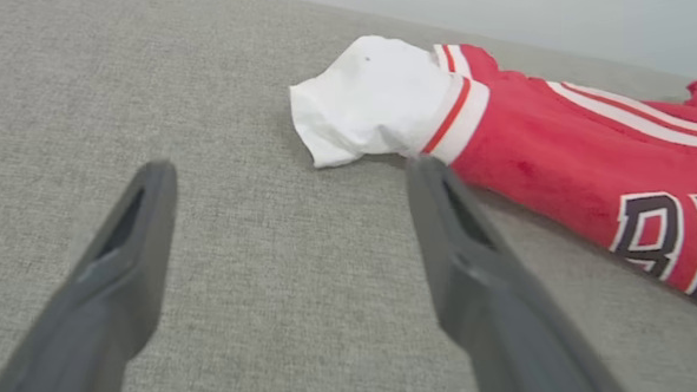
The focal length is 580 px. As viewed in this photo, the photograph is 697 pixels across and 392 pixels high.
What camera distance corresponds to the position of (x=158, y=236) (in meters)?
0.091

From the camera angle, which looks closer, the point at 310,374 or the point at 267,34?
the point at 310,374

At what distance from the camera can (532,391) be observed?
7.2 centimetres

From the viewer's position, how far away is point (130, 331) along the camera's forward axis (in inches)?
3.28

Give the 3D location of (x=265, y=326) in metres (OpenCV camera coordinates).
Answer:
(-0.031, 0.046, 0.220)

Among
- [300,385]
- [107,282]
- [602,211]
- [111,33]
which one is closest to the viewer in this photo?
[107,282]

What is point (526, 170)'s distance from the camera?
26.8 centimetres

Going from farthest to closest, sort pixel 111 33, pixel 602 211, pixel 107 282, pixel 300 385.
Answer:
pixel 111 33 > pixel 602 211 > pixel 300 385 > pixel 107 282

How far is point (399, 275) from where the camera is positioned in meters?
0.249

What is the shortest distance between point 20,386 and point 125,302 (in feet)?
0.058

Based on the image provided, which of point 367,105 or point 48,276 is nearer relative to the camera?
point 48,276

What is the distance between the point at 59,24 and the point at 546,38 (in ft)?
1.700

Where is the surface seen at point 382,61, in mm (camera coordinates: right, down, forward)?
(16, -64, 281)

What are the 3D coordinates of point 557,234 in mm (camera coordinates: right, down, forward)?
(94, 16, 287)

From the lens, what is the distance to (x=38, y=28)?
32.2 centimetres

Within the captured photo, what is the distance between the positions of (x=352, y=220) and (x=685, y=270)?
0.464 ft

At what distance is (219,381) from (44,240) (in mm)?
87

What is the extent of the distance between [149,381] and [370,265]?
0.095 m

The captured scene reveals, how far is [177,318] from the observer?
21.4cm

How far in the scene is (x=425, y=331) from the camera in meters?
0.235

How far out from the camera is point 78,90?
11.22 inches

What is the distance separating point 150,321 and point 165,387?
0.402 feet

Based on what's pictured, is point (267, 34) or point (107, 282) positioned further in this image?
point (267, 34)
